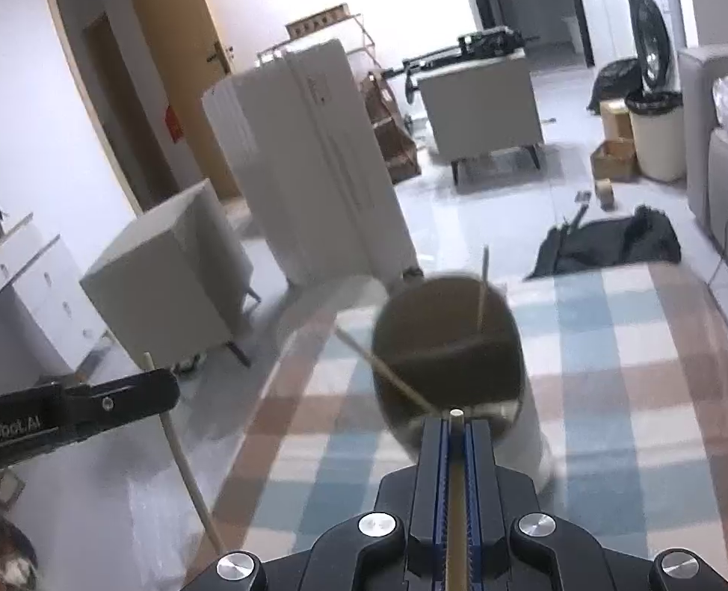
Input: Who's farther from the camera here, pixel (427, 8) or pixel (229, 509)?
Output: pixel (427, 8)
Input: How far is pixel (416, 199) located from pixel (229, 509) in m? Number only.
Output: 1.61
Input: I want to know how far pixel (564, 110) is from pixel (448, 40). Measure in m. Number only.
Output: 0.85
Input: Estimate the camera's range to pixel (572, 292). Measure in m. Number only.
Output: 0.54
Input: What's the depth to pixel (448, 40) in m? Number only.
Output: 2.51
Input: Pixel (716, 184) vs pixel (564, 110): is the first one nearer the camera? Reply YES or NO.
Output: YES
